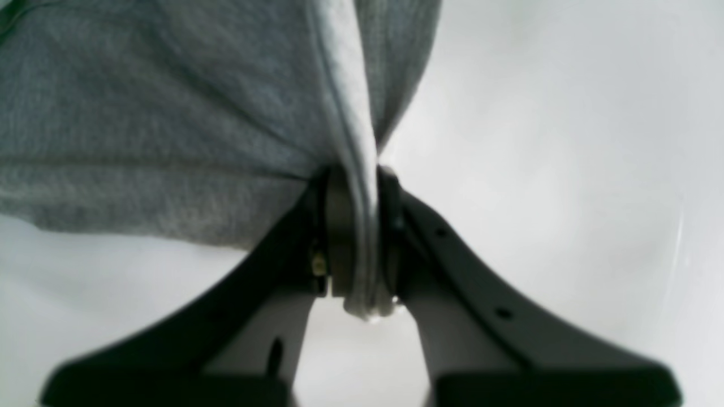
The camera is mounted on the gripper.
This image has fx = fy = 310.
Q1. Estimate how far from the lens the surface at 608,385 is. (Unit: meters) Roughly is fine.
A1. The depth is 0.04 meters.

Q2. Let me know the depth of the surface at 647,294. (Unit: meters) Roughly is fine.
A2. Around 0.17 meters.

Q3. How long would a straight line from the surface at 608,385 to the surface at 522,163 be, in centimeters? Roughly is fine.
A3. Best guess: 14 centimeters.

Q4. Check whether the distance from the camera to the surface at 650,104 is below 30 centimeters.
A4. Yes

